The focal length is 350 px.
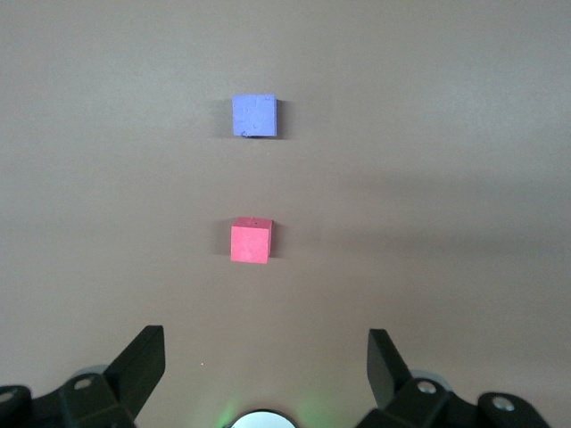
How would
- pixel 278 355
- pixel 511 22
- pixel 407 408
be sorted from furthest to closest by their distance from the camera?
pixel 278 355
pixel 511 22
pixel 407 408

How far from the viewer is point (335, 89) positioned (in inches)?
21.73

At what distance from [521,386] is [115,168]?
2.831ft

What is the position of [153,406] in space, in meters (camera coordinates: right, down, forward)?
(-0.280, 0.391, 0.710)

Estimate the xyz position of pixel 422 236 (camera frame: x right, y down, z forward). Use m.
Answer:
(0.235, 0.033, 0.605)

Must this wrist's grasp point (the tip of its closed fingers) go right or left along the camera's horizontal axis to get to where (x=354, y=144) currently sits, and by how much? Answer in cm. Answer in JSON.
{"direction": "right", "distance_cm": 12.0}

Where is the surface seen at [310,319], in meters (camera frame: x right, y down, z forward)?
(0.042, 0.192, 0.650)

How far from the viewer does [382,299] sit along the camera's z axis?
0.635 metres

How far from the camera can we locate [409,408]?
0.315ft

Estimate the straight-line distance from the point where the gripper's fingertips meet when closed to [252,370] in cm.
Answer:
57.2

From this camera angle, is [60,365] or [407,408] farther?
[60,365]

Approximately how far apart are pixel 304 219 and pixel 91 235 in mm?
388

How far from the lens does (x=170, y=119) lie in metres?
0.572

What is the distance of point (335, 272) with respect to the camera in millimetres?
626

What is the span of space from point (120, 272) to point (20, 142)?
28.0cm

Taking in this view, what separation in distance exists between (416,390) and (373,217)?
510 mm

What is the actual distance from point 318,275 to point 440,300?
0.228 meters

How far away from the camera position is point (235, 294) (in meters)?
0.643

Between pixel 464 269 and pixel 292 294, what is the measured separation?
31.3 cm

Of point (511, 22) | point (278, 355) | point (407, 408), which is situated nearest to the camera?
point (407, 408)

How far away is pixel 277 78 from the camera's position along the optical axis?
551 millimetres

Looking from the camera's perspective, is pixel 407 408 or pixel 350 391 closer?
pixel 407 408

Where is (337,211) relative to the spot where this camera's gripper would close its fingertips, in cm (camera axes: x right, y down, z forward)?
(9.6, -7.3, 43.5)

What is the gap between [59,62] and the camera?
21.89 inches

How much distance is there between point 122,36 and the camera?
543mm

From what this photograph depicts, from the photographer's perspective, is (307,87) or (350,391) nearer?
(307,87)

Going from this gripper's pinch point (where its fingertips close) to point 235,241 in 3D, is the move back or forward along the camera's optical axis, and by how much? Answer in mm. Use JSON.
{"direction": "forward", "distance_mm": 392}
